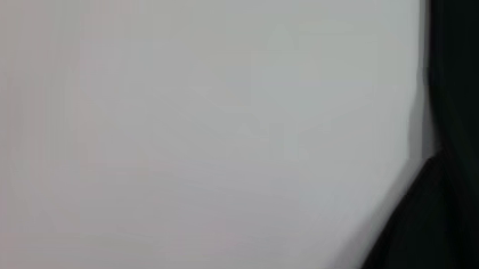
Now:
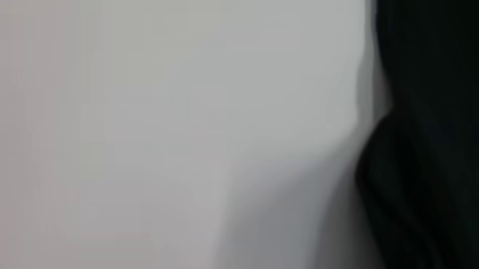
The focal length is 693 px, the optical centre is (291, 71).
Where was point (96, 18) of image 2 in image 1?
[193, 29]
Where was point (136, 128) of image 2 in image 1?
[221, 132]
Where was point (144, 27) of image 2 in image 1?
[231, 43]
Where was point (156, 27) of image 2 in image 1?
[242, 45]
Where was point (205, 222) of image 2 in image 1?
[275, 228]
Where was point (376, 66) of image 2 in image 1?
[426, 110]
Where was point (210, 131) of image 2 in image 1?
[282, 145]
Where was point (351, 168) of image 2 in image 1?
[401, 199]
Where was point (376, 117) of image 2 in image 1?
[424, 157]
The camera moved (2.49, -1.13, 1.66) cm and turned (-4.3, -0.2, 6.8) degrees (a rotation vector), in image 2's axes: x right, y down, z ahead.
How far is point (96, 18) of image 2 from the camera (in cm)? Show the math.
Match in image 1: (193, 29)
Lens distortion: small
Without the rotation = (193, 29) rotated by (4.3, 0.2, -6.8) degrees = (187, -12)
Shift in x = 187 - 96 = 91 px
Pixels from centre = 187 - 291 = -104 px
Depth = (focal length * move right - pixels from centre * move ahead) / shift = (693 * 2.49 - (-104) * 1.66) / 91 = (1725.57 - (-172.64)) / 91 = 1898.21 / 91 = 20.9 cm
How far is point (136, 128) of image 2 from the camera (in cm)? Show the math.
Match in image 1: (221, 132)
Lens distortion: small
Without the rotation = (221, 132) rotated by (4.3, 0.2, -6.8) degrees = (228, 88)
Shift in x = 228 - 136 = 92 px
Pixels from centre = 228 - 291 = -63 px
Depth = (focal length * move right - pixels from centre * move ahead) / shift = (693 * 2.49 - (-63) * 1.66) / 92 = (1725.57 - (-104.58)) / 92 = 1830.15 / 92 = 19.9 cm
